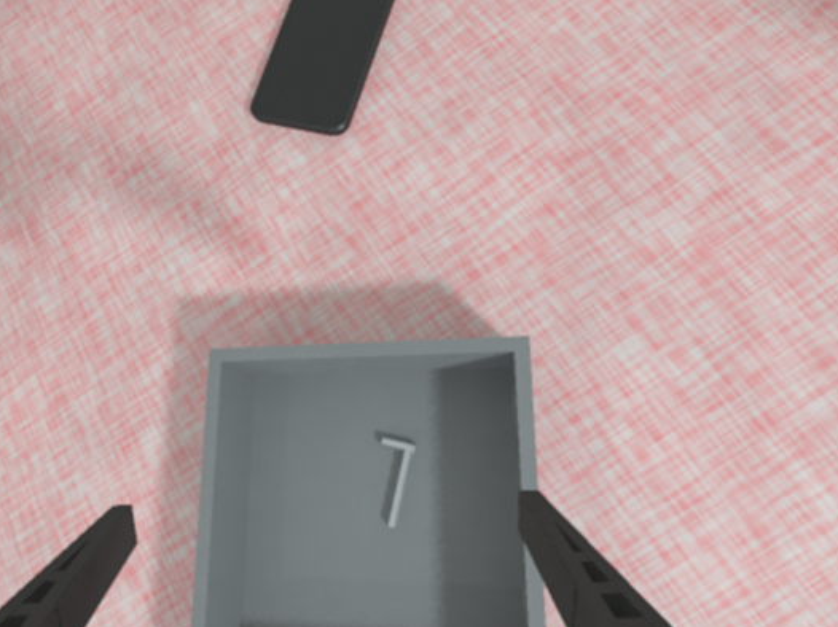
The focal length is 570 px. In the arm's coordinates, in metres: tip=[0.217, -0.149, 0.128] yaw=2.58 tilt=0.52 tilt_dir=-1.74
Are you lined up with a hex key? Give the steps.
Hex key: pixel (400, 476)
Going straight down, the gripper lands at: (407, 493)
Error right in the picture ~ -0.002 m
Error up in the picture ~ 0.009 m
Picture right, in the arm's axes = (cos(yaw), sin(yaw)) = (cos(2.58), sin(2.58)) = (-0.846, 0.533)
Picture up, in the arm's axes = (-sin(yaw), cos(yaw)) = (-0.533, -0.846)
Move = error right * picture right + error up * picture up = -0.002 * (-0.846, 0.533) + 0.009 * (-0.533, -0.846) = (-0.003, -0.009) m
Goal = tip + move = (0.217, -0.149) + (-0.003, -0.009) = (0.214, -0.158) m
Distance to move = sqrt((-0.003)**2 + (-0.009)**2) = 0.009 m
Lined up (within 0.02 m)? 0.009 < 0.02, so yes
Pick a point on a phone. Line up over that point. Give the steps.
Phone: pixel (327, 45)
Going straight down, the gripper lands at: (407, 493)
Error right in the picture ~ -0.037 m
Error up in the picture ~ 0.282 m
Picture right, in the arm's axes = (cos(yaw), sin(yaw)) = (cos(2.58), sin(2.58)) = (-0.846, 0.533)
Picture up, in the arm's axes = (-sin(yaw), cos(yaw)) = (-0.533, -0.846)
Move = error right * picture right + error up * picture up = -0.037 * (-0.846, 0.533) + 0.282 * (-0.533, -0.846) = (-0.119, -0.258) m
Goal = tip + move = (0.217, -0.149) + (-0.119, -0.258) = (0.098, -0.407) m
Distance to move = sqrt((-0.119)**2 + (-0.258)**2) = 0.284 m
Lined up to begin with (within 0.02 m)? 0.284 >= 0.02, so no
